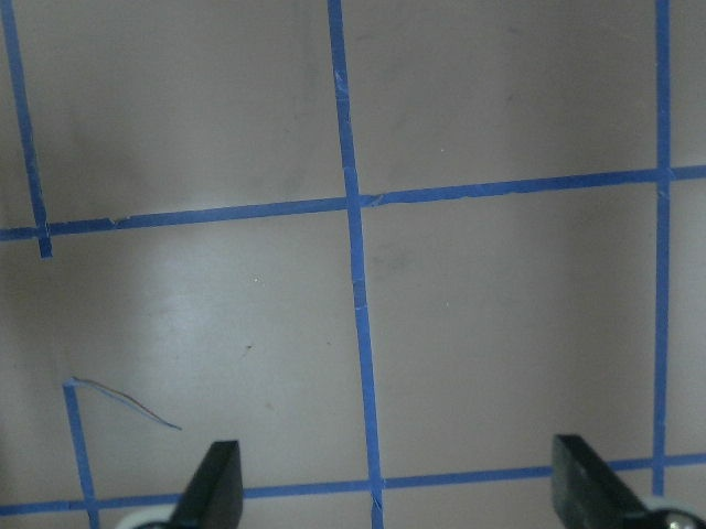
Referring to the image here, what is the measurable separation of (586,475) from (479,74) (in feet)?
1.064

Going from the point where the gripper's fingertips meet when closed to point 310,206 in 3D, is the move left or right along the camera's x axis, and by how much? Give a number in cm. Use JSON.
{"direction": "left", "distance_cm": 4.7}

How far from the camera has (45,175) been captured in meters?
0.397

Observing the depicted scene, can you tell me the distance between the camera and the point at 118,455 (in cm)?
43.4

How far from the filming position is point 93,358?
420 mm

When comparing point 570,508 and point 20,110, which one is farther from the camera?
point 20,110

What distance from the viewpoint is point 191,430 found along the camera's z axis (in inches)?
16.92

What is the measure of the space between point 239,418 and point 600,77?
38.9cm

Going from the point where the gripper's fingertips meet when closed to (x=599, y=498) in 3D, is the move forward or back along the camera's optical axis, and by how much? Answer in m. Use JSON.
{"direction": "back", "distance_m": 0.044}

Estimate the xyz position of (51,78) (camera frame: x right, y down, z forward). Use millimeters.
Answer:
(-229, -140, 385)

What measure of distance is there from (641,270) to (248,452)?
13.86 inches

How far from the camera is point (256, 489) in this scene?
1.437 ft

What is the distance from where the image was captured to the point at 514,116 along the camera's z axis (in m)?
0.386

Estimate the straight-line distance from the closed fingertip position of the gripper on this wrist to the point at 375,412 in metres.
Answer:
0.273

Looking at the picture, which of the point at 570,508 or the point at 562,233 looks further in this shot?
the point at 562,233

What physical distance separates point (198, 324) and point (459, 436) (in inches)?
9.24

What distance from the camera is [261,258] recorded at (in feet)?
1.330

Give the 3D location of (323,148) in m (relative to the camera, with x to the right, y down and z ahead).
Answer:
(-0.024, -0.089, 0.391)

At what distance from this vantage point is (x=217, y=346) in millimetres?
418

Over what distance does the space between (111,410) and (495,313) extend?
32.6 cm

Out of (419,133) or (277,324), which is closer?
(419,133)

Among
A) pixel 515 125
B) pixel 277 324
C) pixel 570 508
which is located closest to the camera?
pixel 570 508

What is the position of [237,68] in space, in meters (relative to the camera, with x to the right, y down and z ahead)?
(-0.088, -0.146, 0.383)

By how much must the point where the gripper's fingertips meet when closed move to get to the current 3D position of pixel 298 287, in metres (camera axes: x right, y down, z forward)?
(-0.057, -0.040, 0.249)

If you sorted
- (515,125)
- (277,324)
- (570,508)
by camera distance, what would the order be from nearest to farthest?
(570,508) → (515,125) → (277,324)

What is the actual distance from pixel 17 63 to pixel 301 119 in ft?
0.716

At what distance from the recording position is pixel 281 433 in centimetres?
42.9
